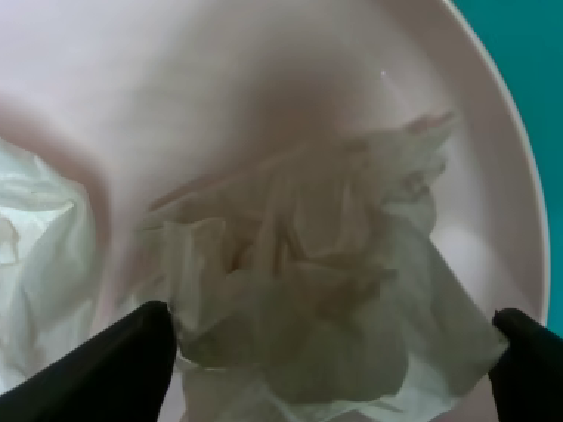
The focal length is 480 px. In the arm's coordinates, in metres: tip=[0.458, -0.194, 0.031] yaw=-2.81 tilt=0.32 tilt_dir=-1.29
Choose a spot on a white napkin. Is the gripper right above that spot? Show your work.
White napkin: pixel (334, 326)
Spot straight below the gripper: (329, 327)
Error right in the image ≈ 0.001 m
Error up in the image ≈ 0.003 m
Image right, in the arm's axes = (cos(yaw), sin(yaw)) = (cos(-2.81), sin(-2.81)) = (-0.946, -0.326)
Image up, in the arm's axes = (-sin(yaw), cos(yaw)) = (0.326, -0.946)
Move = error right × image right + error up × image up = 0.001 × (-0.946, -0.326) + 0.003 × (0.326, -0.946) = (0.000, -0.003) m
Goal = tip + move = (0.458, -0.194) + (0.000, -0.003) = (0.458, -0.197) m
Distance to move = √(0.000² + (-0.003)²) = 0.003 m
Lined up (within 0.02 m)? 0.003 < 0.02, so yes
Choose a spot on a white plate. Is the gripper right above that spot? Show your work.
White plate: pixel (157, 30)
Spot straight below the gripper: (329, 327)
Error right in the image ≈ -0.038 m
Error up in the image ≈ 0.060 m
Image right, in the arm's axes = (cos(yaw), sin(yaw)) = (cos(-2.81), sin(-2.81)) = (-0.946, -0.326)
Image up, in the arm's axes = (-sin(yaw), cos(yaw)) = (0.326, -0.946)
Move = error right × image right + error up × image up = -0.038 × (-0.946, -0.326) + 0.060 × (0.326, -0.946) = (0.056, -0.044) m
Goal = tip + move = (0.458, -0.194) + (0.056, -0.044) = (0.514, -0.238) m
Distance to move = √(0.056² + (-0.044)²) = 0.071 m
Lined up (within 0.02 m)? 0.071 ≥ 0.02, so no
